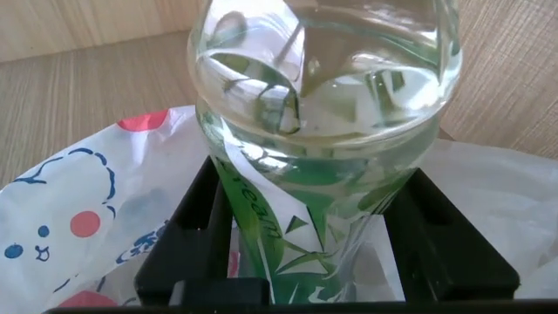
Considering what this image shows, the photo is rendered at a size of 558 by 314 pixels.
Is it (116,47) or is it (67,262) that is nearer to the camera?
(67,262)

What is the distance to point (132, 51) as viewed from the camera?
1.226ft

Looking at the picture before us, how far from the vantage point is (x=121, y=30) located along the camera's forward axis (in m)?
0.389

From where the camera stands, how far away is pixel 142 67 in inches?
13.68

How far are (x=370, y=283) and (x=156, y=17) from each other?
1.386 ft

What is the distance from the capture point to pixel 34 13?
1.129ft

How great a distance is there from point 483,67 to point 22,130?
40.4cm

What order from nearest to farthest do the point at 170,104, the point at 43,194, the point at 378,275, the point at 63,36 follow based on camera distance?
the point at 43,194 → the point at 378,275 → the point at 170,104 → the point at 63,36

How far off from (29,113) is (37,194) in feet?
0.753

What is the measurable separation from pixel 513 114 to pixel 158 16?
1.396 ft

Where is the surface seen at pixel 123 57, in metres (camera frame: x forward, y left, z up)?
(0.363, 0.199, 0.129)

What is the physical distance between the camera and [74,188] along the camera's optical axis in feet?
0.439

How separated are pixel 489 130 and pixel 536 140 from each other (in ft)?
0.098

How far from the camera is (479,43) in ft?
0.677

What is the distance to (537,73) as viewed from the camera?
0.591ft

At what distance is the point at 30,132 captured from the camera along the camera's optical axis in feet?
0.885

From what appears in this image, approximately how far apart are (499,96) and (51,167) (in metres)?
0.275

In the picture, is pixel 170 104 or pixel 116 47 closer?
pixel 170 104

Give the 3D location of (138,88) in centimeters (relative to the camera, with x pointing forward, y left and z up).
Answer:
(31.9, 15.8, 7.7)

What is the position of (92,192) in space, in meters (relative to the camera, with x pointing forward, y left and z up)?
(0.140, 0.092, -0.017)

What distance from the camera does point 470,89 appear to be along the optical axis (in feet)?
0.722

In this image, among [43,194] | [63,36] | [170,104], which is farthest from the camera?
[63,36]

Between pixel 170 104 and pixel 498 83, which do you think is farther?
pixel 170 104
